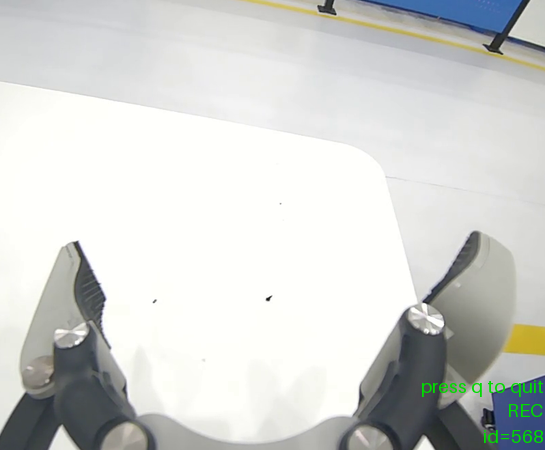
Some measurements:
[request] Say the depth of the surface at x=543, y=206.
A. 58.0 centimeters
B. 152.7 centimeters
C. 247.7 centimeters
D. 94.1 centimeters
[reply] B.
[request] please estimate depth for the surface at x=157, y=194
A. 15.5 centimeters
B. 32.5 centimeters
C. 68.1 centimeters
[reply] B.
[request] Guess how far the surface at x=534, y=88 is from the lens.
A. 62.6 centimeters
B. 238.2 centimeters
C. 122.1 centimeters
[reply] B.
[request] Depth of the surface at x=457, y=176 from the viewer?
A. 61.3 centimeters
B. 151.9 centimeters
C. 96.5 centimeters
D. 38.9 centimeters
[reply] B.
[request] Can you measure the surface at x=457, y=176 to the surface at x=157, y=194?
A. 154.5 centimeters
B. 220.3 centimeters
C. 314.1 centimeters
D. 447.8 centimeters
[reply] A.
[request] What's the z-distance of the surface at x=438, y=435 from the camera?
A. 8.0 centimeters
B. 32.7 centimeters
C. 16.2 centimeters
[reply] A.
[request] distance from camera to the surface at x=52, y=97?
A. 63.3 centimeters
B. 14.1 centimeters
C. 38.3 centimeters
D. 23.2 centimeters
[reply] C.
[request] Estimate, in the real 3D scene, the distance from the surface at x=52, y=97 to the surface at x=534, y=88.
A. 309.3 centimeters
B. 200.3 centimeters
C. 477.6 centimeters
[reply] A.
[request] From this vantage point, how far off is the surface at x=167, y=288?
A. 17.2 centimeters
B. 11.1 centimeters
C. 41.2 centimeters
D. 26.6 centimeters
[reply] D.
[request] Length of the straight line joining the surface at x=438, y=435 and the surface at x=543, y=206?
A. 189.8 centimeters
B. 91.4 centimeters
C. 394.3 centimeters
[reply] A.
